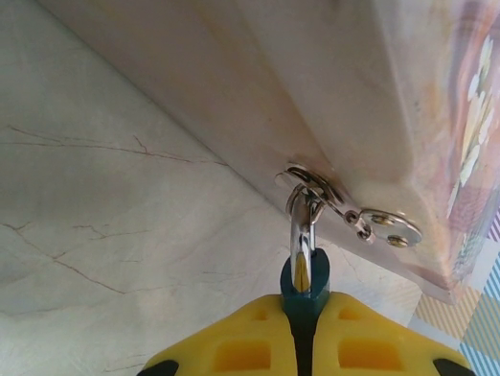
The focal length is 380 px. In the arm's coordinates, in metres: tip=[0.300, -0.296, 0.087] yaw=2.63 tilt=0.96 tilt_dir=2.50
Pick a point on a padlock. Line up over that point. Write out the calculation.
Padlock: at (304, 283)
Going straight down, the gripper lands at: (139, 220)
Gap right in the image ≈ -0.003 m
Gap up in the image ≈ 0.016 m (measured in the arm's xy plane; from this camera angle, the point appears below the landing spot)
Image right, in the arm's axes = (cos(yaw), sin(yaw)) = (cos(2.63), sin(2.63)) = (-0.872, 0.490)
Image up, in the arm's axes = (-sin(yaw), cos(yaw)) = (-0.490, -0.872)
Move = gap right × image right + gap up × image up = -0.003 × (-0.872, 0.490) + 0.016 × (-0.490, -0.872) = (-0.005, -0.015) m
Goal = tip + move = (0.300, -0.296) + (-0.005, -0.015) = (0.295, -0.311) m
Distance to move = √((-0.005)² + (-0.015)²) = 0.016 m
Already lined up (within 0.02 m)? 0.016 < 0.02, so yes
